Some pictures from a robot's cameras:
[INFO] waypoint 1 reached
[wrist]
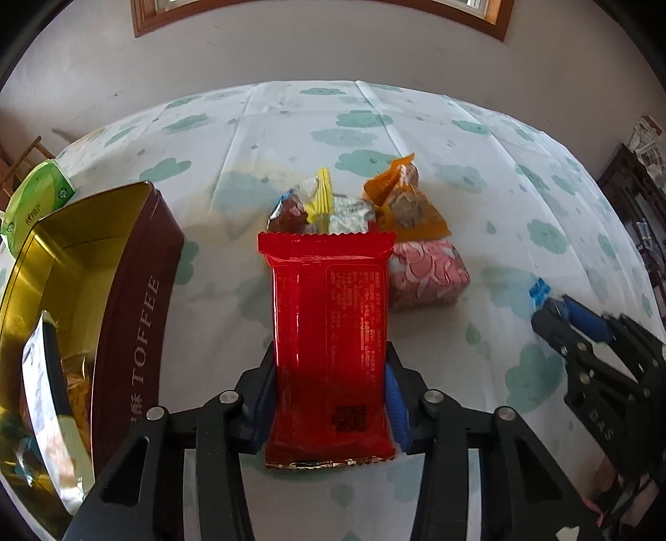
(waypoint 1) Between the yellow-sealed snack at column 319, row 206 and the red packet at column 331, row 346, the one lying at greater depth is the yellow-sealed snack.
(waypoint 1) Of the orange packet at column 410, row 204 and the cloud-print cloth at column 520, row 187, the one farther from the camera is the cloud-print cloth.
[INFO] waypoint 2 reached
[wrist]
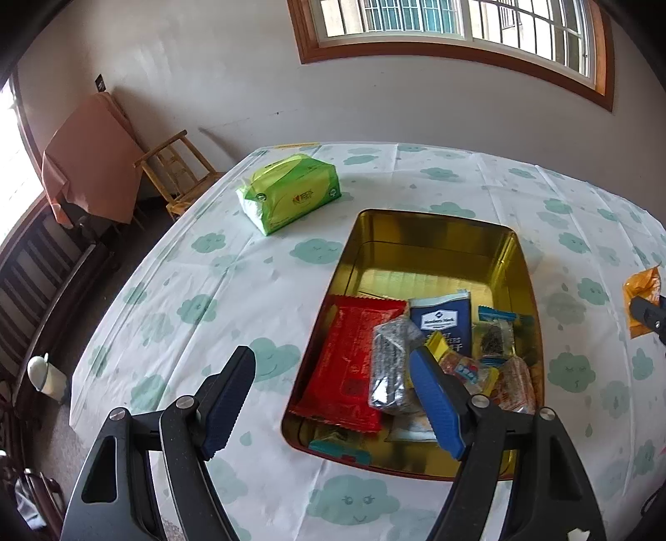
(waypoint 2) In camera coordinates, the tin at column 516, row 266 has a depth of 0.21 m.
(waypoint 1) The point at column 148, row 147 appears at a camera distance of 0.23 m.
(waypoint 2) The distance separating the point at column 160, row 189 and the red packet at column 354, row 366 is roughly 1.50 m.
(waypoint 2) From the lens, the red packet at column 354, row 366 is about 0.17 m away.
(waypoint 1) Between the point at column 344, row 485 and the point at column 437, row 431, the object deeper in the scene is the point at column 344, row 485.
